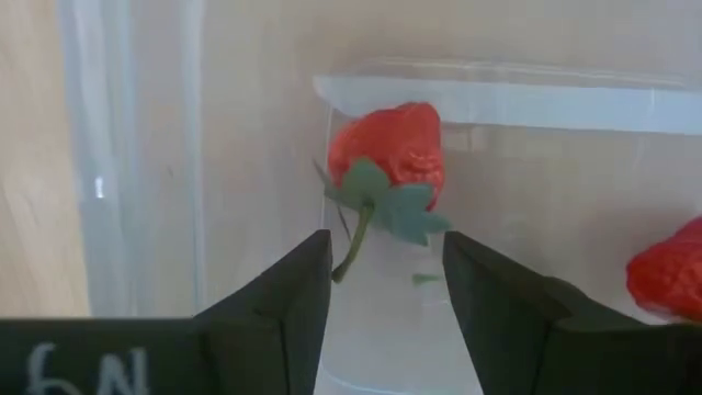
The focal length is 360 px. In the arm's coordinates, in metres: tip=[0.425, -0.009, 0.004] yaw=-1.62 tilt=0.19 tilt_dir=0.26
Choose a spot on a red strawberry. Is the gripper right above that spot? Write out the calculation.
Red strawberry: at (389, 148)
Where the gripper would land: (384, 245)
Error right in the image ≈ 0.000 m
Error up in the image ≈ 0.033 m
Image right, in the arm's axes = (cos(yaw), sin(yaw)) = (cos(-1.62), sin(-1.62)) = (-0.049, -0.999)
Image up, in the arm's axes = (-sin(yaw), cos(yaw)) = (0.999, -0.049)
Move = error right · image right + error up · image up = 0.000 · (-0.049, -0.999) + 0.033 · (0.999, -0.049) = (0.033, -0.002) m
Goal = tip + move = (0.425, -0.009) + (0.033, -0.002) = (0.458, -0.011) m
Length of the move = √(0.033² + (-0.002)²) = 0.033 m
Lined up (within 0.02 m)? 0.033 ≥ 0.02, so no
